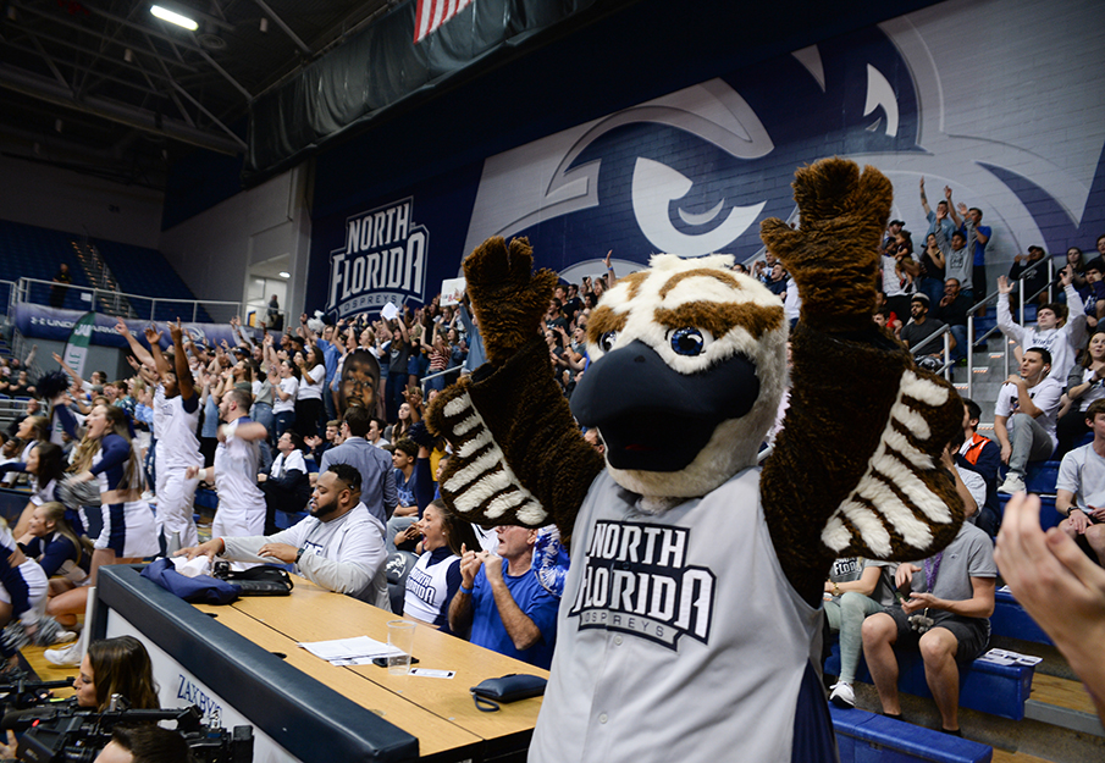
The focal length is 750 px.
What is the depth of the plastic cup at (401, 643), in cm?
210.4
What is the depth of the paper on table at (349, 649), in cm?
218.6
